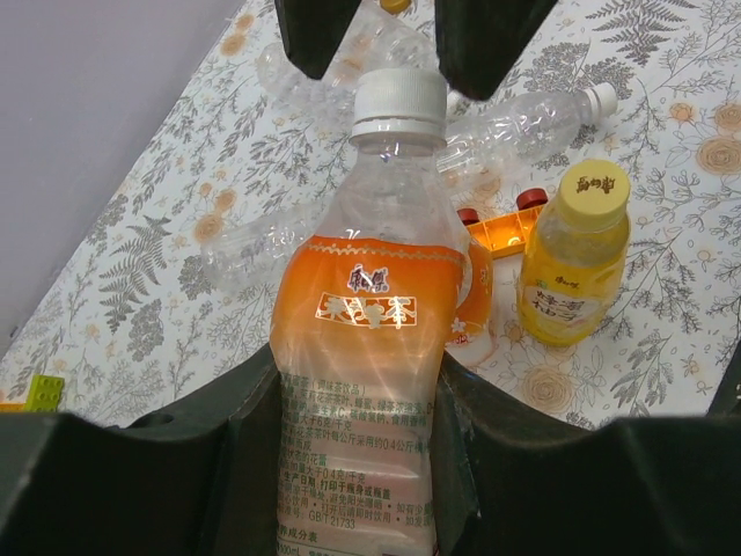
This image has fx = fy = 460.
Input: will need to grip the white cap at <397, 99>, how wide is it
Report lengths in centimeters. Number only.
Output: 1.9
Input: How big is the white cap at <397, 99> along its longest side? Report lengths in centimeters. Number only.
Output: 2.8
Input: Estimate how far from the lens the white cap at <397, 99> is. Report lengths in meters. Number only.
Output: 0.134
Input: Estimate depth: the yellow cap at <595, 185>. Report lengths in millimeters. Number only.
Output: 204
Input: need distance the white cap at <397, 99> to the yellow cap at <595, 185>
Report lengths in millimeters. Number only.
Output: 118
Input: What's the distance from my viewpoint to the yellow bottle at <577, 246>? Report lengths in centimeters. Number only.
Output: 22.7
